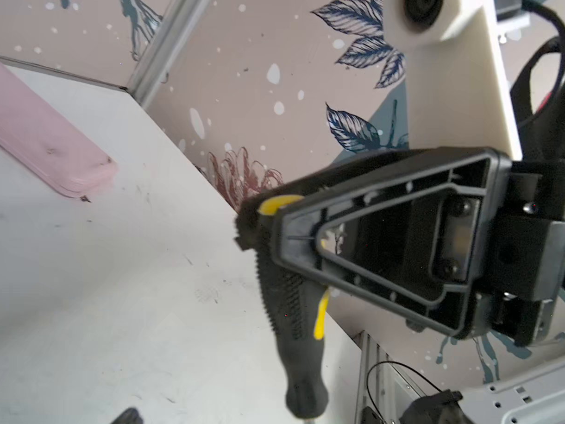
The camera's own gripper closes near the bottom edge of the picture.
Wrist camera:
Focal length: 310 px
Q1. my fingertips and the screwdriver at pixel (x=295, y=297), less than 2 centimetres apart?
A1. No

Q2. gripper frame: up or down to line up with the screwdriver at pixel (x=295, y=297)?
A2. Up

